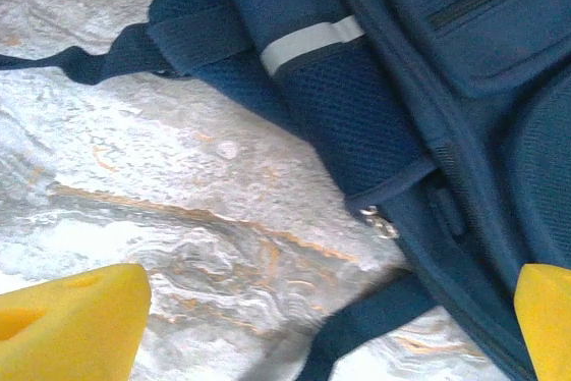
In your own frame, how far and which ways do you need to move to touch the backpack @ (x=449, y=42)?
A: left by 6 cm / up by 3 cm / forward by 12 cm
B: left by 6 cm / down by 3 cm / forward by 12 cm
C: right by 6 cm / down by 3 cm / forward by 12 cm
D: right by 6 cm / up by 3 cm / forward by 12 cm
Answer: D
am I lined up on the metal zipper slider @ (x=386, y=230) to within 3 cm
A: No
B: Yes
Answer: A
Ignoring left-right and up-down, how far ahead of the fingers along the approach axis is the metal zipper slider @ (x=386, y=230)?
A: 3 cm
B: 5 cm
C: 2 cm
D: 8 cm
Answer: D
